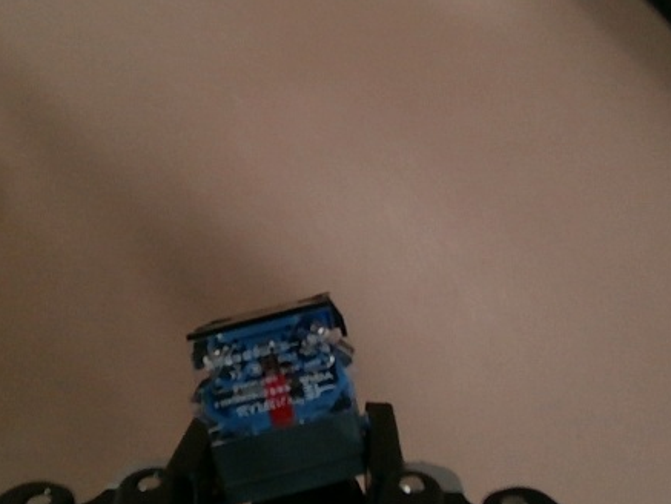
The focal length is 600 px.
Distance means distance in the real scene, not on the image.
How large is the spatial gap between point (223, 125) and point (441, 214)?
6.82 inches

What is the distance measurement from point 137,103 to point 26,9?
0.362 ft

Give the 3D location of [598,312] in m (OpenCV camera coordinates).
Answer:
(0.193, 0.044, 0.436)

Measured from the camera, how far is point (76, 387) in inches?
17.22

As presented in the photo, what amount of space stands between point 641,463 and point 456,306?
0.580ft

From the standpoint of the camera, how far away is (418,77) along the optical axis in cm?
43.4

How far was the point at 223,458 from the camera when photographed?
0.13 meters

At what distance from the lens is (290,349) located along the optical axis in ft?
0.45

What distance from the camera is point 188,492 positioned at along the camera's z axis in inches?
4.90

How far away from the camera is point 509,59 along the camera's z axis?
434mm

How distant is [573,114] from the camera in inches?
17.11

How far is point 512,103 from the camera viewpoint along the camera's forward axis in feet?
1.43

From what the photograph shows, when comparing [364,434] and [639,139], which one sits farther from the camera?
[639,139]

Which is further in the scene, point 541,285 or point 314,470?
point 541,285

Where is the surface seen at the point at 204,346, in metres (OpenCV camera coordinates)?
(-0.030, 0.022, 0.140)

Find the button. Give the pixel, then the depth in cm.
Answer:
(274,391), 13.5 cm

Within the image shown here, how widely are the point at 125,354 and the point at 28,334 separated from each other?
0.07m
